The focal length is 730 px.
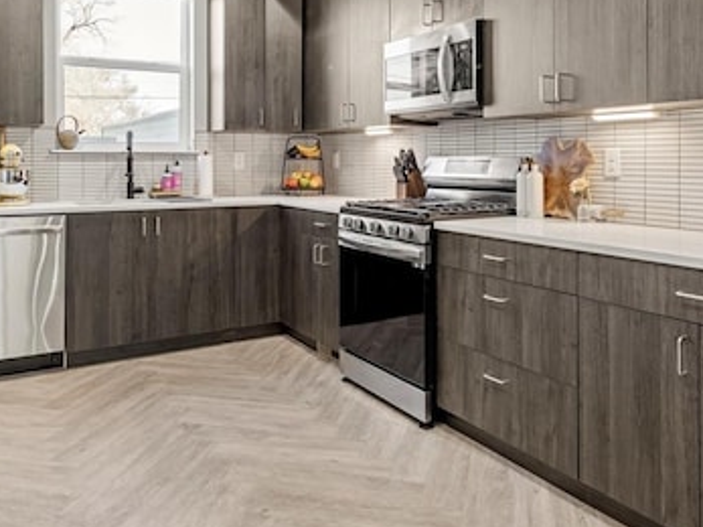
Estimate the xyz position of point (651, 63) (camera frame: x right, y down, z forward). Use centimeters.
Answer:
(107, -71, 255)

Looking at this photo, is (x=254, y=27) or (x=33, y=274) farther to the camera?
(x=254, y=27)

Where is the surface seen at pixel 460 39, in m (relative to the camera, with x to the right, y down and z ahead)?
(0.52, -1.07, 3.44)

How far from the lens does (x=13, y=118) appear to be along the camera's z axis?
4.30 meters

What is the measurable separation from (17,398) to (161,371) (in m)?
0.76

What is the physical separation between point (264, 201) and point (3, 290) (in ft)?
5.44

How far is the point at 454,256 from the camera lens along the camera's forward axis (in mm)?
3097

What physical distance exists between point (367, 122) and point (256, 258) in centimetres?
118

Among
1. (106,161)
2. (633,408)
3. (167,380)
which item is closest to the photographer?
(633,408)

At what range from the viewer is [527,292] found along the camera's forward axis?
2.70 metres

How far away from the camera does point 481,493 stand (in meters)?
2.63

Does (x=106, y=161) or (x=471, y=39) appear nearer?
(x=471, y=39)

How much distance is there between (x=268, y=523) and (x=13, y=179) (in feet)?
9.66

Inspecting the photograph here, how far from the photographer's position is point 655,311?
2175mm

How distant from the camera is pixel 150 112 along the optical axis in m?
5.14

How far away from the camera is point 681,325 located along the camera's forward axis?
6.87 feet

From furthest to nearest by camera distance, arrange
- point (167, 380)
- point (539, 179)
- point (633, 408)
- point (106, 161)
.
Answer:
1. point (106, 161)
2. point (167, 380)
3. point (539, 179)
4. point (633, 408)

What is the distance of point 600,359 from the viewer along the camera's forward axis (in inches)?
94.0

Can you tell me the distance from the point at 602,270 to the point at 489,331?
0.67m

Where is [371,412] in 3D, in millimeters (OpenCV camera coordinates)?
(99, 709, 3503)

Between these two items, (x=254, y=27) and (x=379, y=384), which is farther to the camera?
(x=254, y=27)

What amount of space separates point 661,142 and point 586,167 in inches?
15.3

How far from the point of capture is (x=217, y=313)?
472 centimetres
